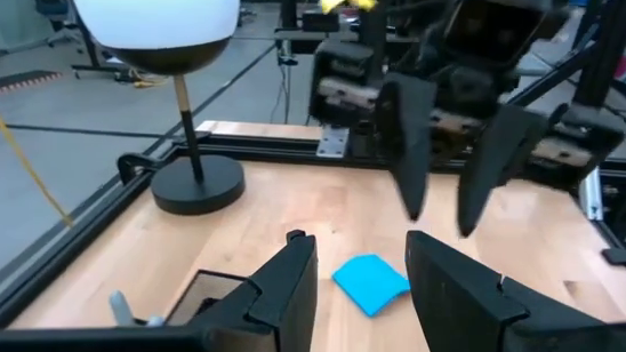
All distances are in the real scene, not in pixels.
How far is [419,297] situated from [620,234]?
81.0 cm

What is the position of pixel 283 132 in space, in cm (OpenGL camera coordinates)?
(-6.6, 10.0, -84.6)

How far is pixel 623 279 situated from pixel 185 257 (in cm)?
57.2

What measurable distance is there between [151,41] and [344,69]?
319 millimetres

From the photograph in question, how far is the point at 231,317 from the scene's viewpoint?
0.198 ft

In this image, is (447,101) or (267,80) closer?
(447,101)

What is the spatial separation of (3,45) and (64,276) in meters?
6.256

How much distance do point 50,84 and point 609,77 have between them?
5.049 m

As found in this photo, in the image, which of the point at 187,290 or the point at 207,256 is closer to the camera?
the point at 187,290

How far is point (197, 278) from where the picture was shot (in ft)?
1.356

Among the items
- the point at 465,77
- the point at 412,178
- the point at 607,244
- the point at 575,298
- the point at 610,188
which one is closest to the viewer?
the point at 412,178

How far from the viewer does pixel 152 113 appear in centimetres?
338.9

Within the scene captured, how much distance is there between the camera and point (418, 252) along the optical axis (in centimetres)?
9.2

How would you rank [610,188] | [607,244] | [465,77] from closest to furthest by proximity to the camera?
[465,77], [607,244], [610,188]

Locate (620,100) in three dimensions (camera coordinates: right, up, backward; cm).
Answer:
(295.3, 72.9, -341.7)

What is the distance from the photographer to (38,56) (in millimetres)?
5064

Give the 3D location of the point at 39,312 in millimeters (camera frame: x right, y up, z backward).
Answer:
(-313, -157, -429)

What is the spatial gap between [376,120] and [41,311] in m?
0.447

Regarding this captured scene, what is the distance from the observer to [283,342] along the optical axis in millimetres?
62

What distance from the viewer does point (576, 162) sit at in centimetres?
22.2

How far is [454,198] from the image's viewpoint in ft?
2.022

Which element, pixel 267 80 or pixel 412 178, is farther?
pixel 267 80

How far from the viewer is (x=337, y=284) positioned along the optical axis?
1.500 ft
